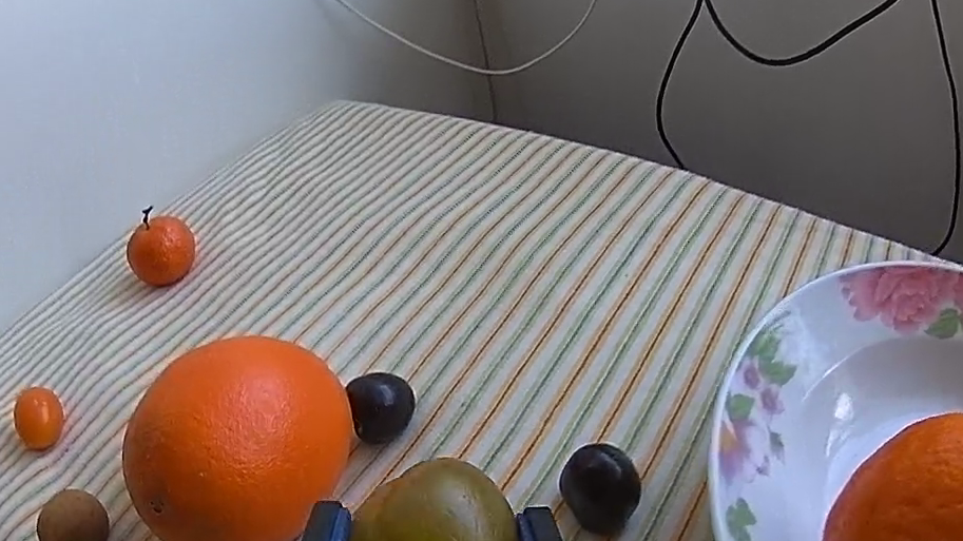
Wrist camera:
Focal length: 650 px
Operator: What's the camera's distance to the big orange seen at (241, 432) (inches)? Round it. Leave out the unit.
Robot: 6
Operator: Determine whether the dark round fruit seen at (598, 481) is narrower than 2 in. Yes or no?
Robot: yes
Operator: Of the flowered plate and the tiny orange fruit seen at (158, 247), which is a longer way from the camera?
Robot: tiny orange fruit
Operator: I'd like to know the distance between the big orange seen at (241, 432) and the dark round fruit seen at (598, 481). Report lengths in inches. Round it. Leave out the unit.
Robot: 4
